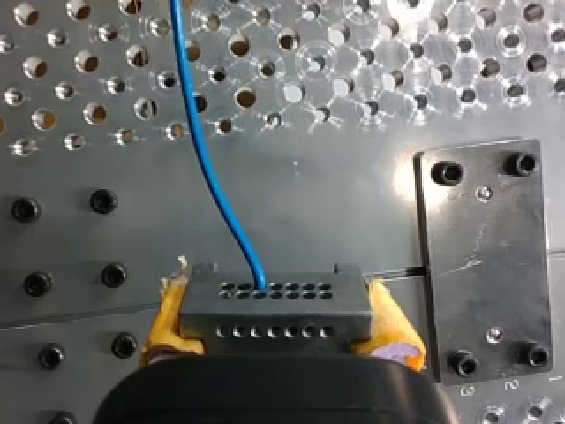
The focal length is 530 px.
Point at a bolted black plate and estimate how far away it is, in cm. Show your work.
Location: (481, 214)
Endpoints: (476, 145), (496, 378)
Span in the image = √((496 - 476)² + (378 - 145)²) = 234 px
Actual span ≈ 9.9 cm
Distance = focal length × actual span / span in the image = 530 × 9.9 / 234 = 22.4 cm
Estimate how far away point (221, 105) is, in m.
0.214
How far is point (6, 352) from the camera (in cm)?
22.0
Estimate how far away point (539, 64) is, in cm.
21.9
